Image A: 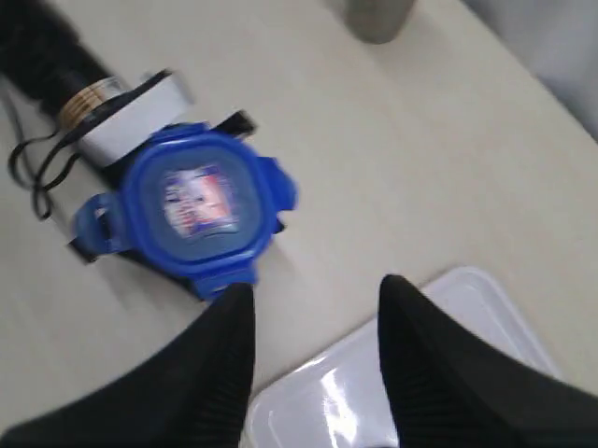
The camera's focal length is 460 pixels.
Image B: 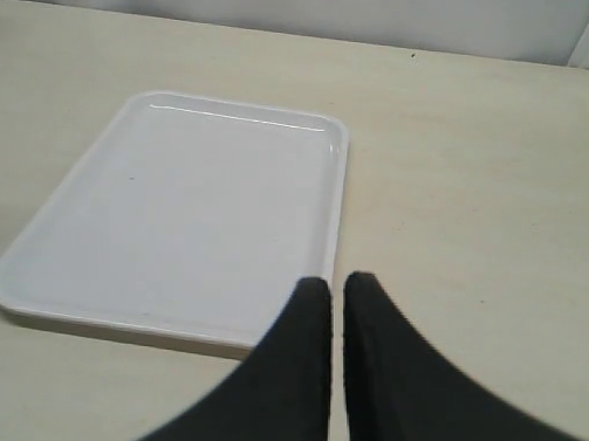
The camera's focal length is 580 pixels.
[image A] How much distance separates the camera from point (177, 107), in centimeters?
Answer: 30.3
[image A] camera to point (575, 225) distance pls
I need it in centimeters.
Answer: 49.7
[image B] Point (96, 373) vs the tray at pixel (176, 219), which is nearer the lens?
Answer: point (96, 373)
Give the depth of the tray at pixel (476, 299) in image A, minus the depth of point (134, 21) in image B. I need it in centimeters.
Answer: -23.5
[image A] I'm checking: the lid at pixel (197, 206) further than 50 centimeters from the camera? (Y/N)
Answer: N.
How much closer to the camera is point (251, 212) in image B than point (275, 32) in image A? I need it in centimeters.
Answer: 10.0
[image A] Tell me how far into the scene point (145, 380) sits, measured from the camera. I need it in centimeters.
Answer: 7.0
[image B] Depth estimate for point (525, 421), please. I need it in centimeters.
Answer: 6.5
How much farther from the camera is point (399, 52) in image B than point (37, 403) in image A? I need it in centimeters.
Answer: 31.8
